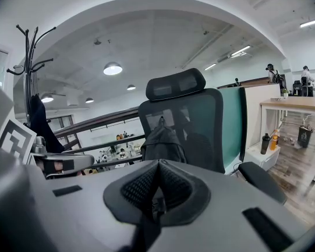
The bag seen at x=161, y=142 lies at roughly 40 cm from the camera.
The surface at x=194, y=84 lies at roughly 44 cm from the camera.
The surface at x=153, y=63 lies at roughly 392 cm from the camera.
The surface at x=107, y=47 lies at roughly 219 cm from the camera.
